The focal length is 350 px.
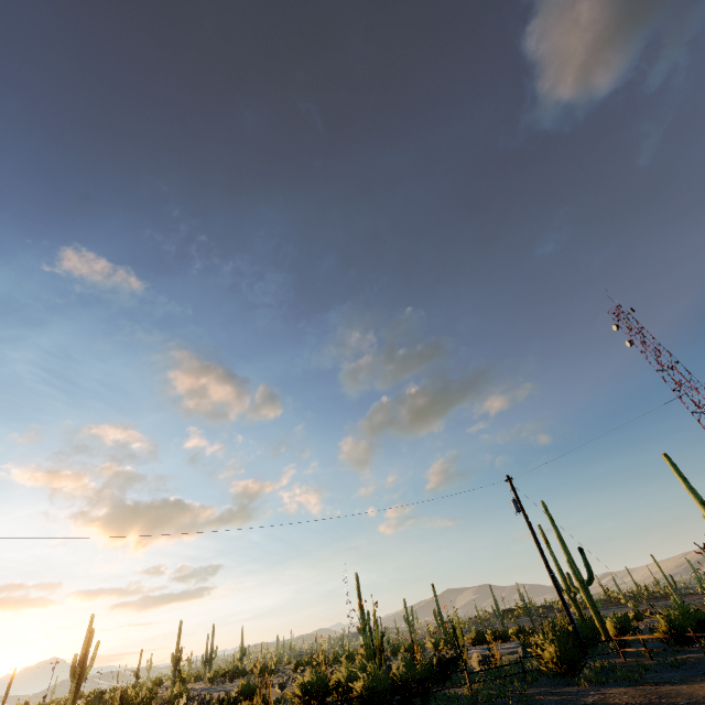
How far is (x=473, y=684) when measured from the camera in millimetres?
15547

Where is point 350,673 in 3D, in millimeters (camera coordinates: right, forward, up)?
(-85, 18203, -16582)

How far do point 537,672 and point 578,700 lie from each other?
6560 millimetres

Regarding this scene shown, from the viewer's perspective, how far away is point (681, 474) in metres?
23.0

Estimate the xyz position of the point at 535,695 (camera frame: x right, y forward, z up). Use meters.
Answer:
(6.48, 12.45, -12.12)

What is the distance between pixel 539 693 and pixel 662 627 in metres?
9.93

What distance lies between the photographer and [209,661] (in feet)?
246

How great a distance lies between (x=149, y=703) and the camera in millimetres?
24156

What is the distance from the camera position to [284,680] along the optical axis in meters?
35.7

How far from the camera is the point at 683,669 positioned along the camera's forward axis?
42.6 feet

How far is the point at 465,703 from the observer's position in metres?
12.0

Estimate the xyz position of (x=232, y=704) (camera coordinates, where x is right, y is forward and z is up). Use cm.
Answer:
(-686, 2022, -2019)

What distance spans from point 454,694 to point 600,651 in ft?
34.9

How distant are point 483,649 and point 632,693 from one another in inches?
1447

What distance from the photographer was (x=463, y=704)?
478 inches

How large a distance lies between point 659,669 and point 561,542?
13.7m

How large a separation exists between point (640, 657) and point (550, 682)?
6089 mm

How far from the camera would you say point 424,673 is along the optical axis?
1423 cm
